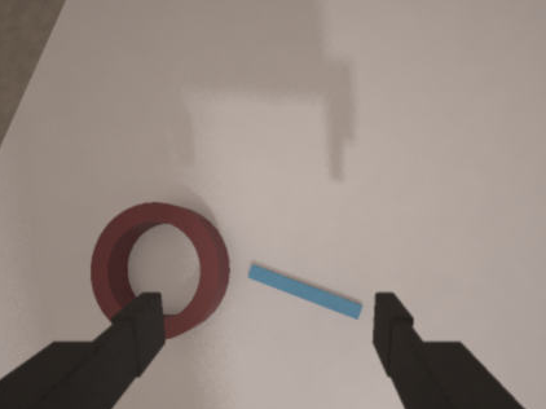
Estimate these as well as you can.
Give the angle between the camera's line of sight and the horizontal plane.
76 degrees.
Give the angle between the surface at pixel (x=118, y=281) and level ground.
90 degrees.
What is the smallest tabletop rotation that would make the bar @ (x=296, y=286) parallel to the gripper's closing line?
20 degrees.
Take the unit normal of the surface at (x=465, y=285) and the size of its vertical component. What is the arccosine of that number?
0 degrees.
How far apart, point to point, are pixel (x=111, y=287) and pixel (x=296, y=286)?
14.4 cm.
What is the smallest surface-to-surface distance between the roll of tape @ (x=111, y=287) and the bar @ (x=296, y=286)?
1.6 cm.
